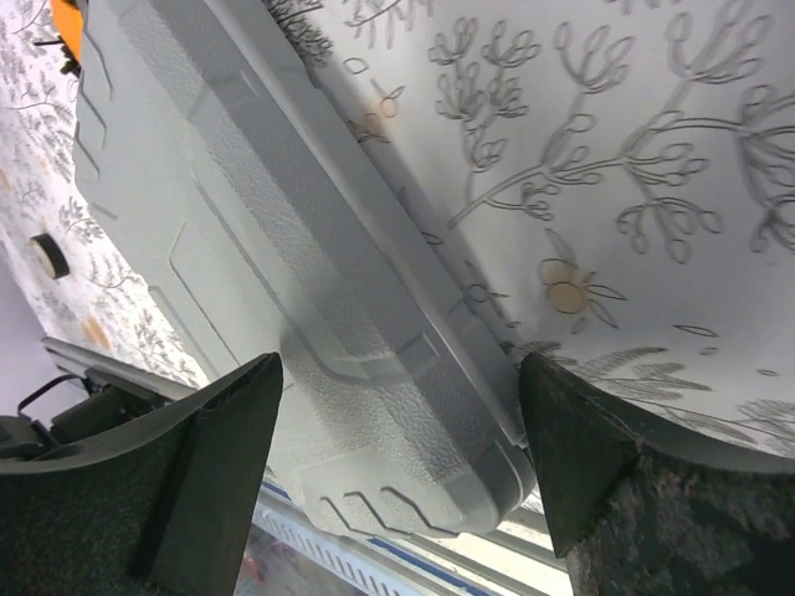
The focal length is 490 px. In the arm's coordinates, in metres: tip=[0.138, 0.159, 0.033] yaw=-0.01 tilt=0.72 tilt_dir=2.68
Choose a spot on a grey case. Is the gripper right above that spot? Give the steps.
Grey case: at (225, 176)
Where the gripper would land: (399, 364)
Offset right in the picture ≈ -0.053 m
Offset up in the picture ≈ 0.051 m
Picture right, in the arm's axes = (cos(yaw), sin(yaw)) = (cos(-0.01), sin(-0.01)) = (1.000, -0.010)
Picture up, in the arm's axes = (-sin(yaw), cos(yaw)) = (0.010, 1.000)
Move = offset right × picture right + offset up × picture up = -0.053 × (1.000, -0.010) + 0.051 × (0.010, 1.000) = (-0.052, 0.052) m
New position = tip + move = (0.138, 0.159) + (-0.052, 0.052) = (0.086, 0.211) m
Length of the move = √((-0.052)² + 0.052²) = 0.074 m
Lined up (within 0.02 m)? 0.074 ≥ 0.02, so no
